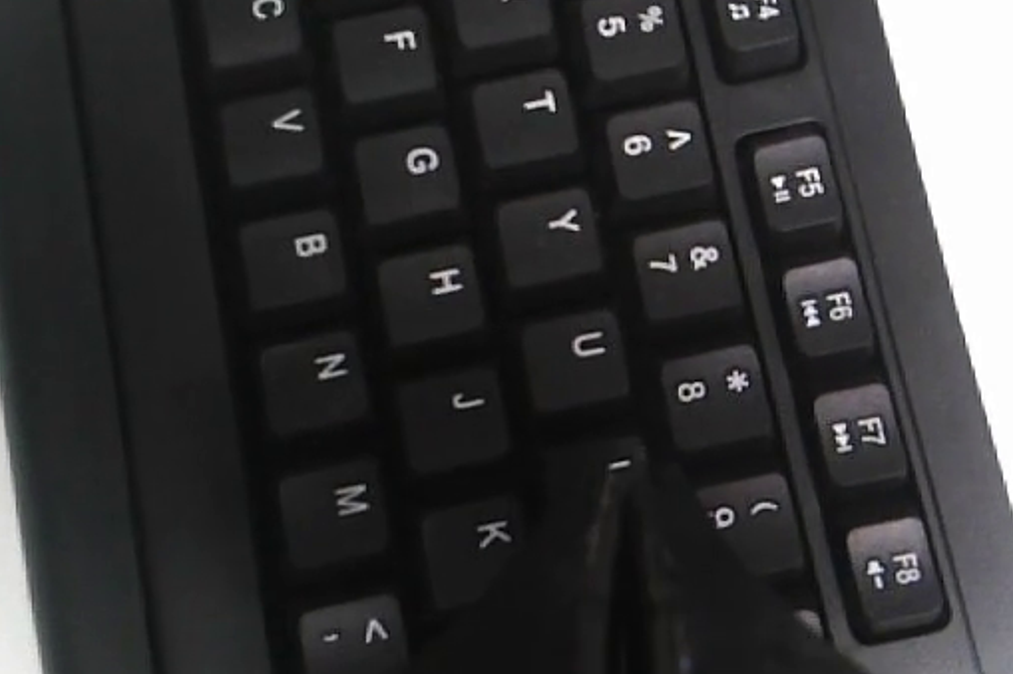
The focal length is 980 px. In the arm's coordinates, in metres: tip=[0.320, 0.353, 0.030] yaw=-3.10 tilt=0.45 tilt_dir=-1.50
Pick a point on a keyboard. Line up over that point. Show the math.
Keyboard: pixel (422, 201)
Where the gripper would land: (622, 556)
Error right in the picture ≈ -0.032 m
Error up in the picture ≈ 0.052 m
Picture right, in the arm's axes = (cos(yaw), sin(yaw)) = (cos(-3.10), sin(-3.10)) = (-0.999, -0.042)
Picture up, in the arm's axes = (-sin(yaw), cos(yaw)) = (0.042, -0.999)
Move = error right × picture right + error up × picture up = -0.032 × (-0.999, -0.042) + 0.052 × (0.042, -0.999) = (0.034, -0.051) m
New position = tip + move = (0.320, 0.353) + (0.034, -0.051) = (0.354, 0.302) m
Length of the move = √(0.034² + (-0.051)²) = 0.061 m
Lined up before moving (within 0.02 m)? 0.061 ≥ 0.02, so no
